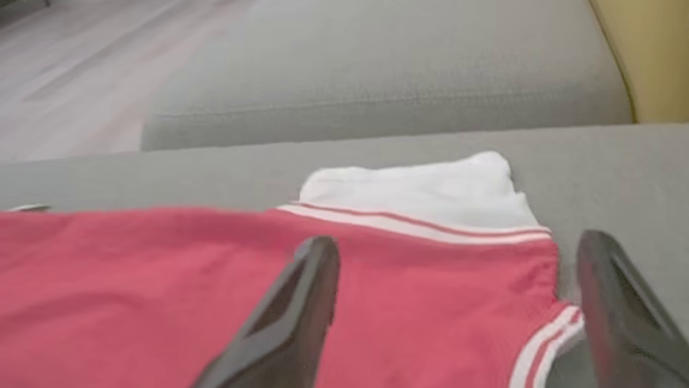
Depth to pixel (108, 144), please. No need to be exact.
Depth: 153 cm.

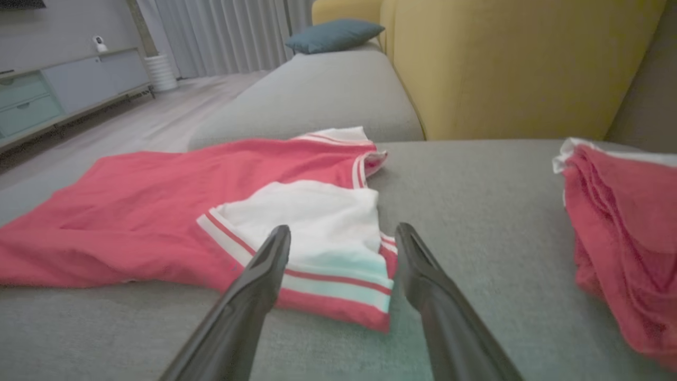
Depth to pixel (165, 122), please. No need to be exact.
Depth: 193 cm.

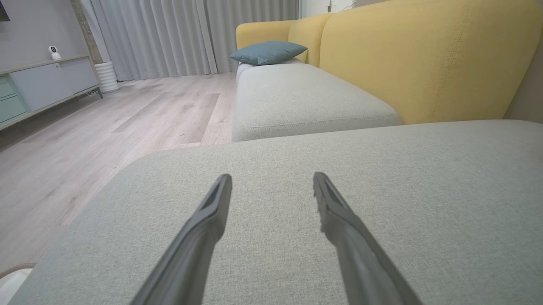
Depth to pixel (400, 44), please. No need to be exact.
Depth: 70 cm.

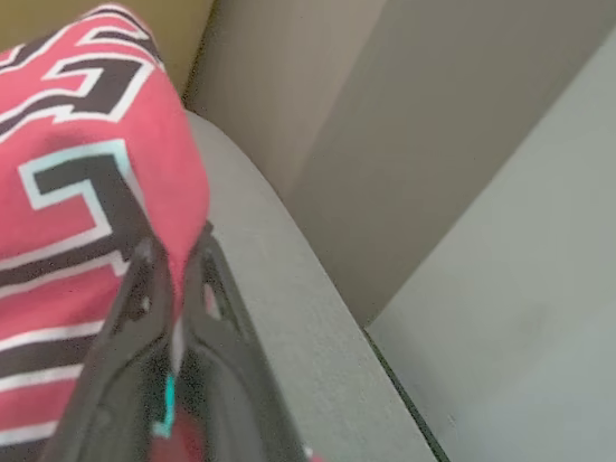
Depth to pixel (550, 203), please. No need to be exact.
Depth: 58 cm.

